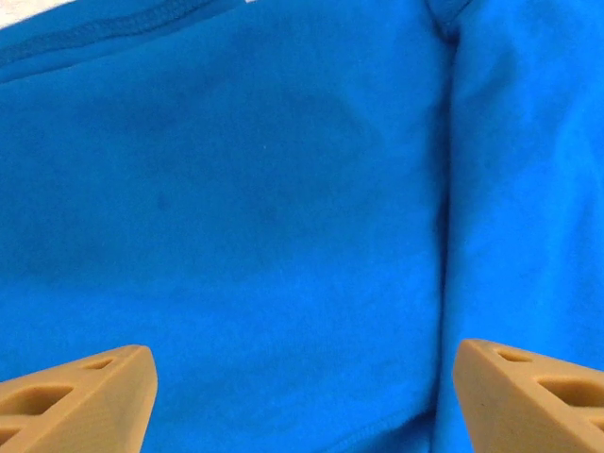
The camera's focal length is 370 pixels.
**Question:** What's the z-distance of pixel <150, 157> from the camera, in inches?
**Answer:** 5.5

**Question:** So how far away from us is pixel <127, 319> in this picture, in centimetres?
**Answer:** 14.3

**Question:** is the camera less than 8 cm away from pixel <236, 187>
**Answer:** No.

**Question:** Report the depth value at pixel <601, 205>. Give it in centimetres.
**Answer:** 16.9

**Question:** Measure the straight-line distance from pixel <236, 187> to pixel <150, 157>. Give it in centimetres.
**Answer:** 3.4

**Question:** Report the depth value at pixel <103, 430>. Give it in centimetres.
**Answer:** 7.2

